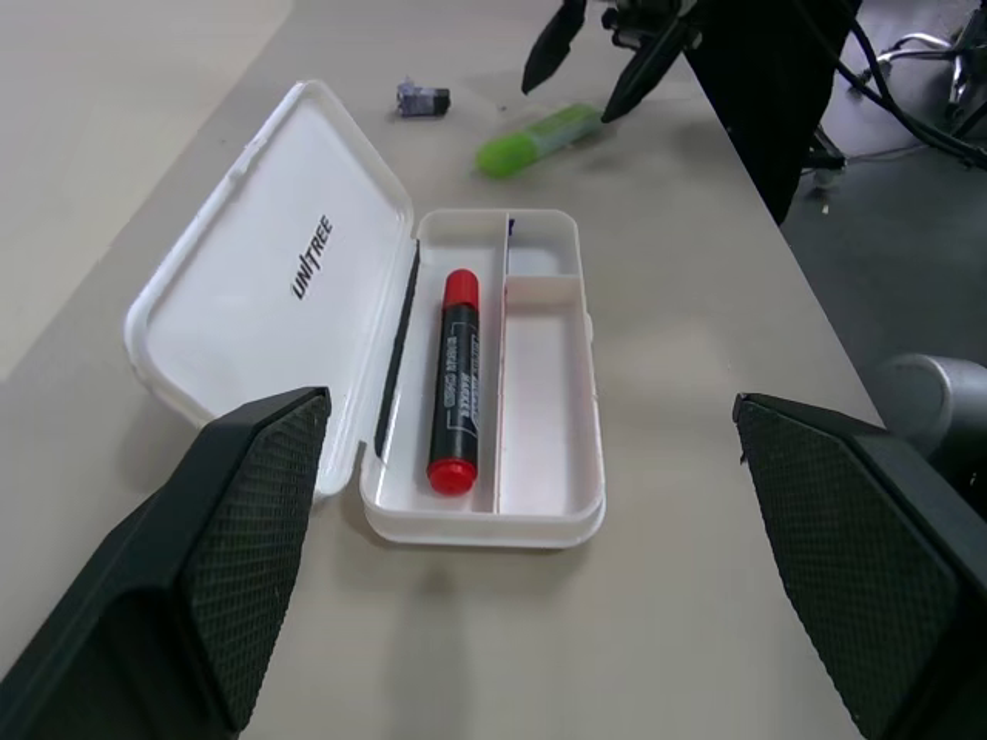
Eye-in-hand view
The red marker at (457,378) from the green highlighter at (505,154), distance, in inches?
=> 7.0 inches
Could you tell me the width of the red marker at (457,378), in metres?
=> 0.016 metres
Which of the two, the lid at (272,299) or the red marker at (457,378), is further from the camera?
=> the red marker
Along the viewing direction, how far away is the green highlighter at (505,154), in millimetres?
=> 354 millimetres
